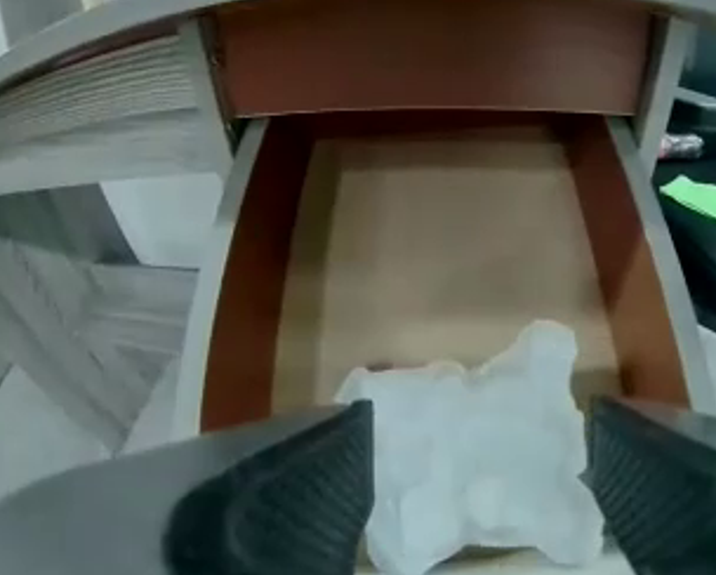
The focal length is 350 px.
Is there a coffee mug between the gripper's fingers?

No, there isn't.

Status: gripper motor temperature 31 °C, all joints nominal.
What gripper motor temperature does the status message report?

The gripper motor temperature is reported as 31 °C.

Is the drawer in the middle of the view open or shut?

Open

In this picture, how far from the camera is the open brown desk drawer at x=432, y=220?

around 20.0 cm

Tell me the distance between the camera and pixel x=201, y=302.

around 14.7 cm

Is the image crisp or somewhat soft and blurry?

Somewhat soft and blurry

Please compute the straight-line distance between pixel x=672, y=203 and the open brown desk drawer at x=432, y=220.

around 44.3 cm

